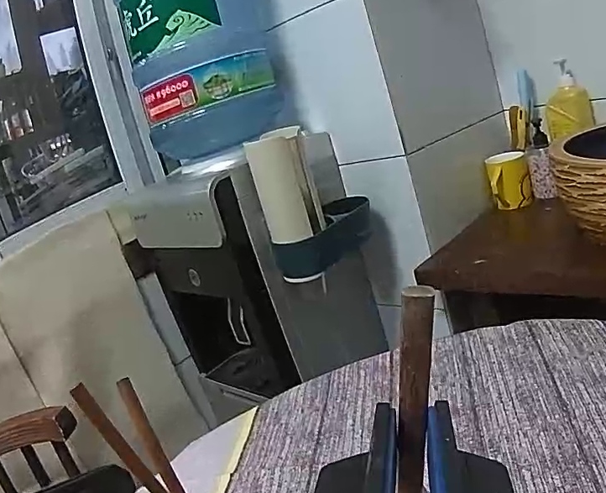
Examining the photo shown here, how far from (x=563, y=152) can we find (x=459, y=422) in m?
0.47

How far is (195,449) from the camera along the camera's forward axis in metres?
0.54

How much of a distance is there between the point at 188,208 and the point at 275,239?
15.5 centimetres

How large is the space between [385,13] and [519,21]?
367 mm

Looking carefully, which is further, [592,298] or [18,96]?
[18,96]

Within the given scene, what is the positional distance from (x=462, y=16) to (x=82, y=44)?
80.9cm

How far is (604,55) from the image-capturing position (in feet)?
2.85

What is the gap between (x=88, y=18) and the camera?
0.98 metres

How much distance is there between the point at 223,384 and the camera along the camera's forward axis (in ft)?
3.39

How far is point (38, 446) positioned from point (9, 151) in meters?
0.57

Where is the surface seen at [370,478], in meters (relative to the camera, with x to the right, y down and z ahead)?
(0.011, 0.042, 0.088)

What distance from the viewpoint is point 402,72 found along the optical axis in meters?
0.85

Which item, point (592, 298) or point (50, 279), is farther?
point (50, 279)

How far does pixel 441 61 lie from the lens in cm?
92.3

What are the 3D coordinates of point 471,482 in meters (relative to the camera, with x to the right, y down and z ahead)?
(0.029, 0.043, 0.083)

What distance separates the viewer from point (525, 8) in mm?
952

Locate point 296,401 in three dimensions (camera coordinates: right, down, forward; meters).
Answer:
(-0.011, 0.176, 0.576)

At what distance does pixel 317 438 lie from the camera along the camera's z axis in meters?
0.50

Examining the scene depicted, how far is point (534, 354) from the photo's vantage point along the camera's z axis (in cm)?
50.3

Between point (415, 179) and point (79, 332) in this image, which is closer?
point (415, 179)

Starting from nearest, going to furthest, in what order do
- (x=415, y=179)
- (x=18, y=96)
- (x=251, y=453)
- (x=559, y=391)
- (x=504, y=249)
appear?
(x=559, y=391) → (x=251, y=453) → (x=504, y=249) → (x=415, y=179) → (x=18, y=96)

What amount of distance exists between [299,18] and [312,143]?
0.23m

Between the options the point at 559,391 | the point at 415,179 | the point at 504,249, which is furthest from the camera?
the point at 415,179
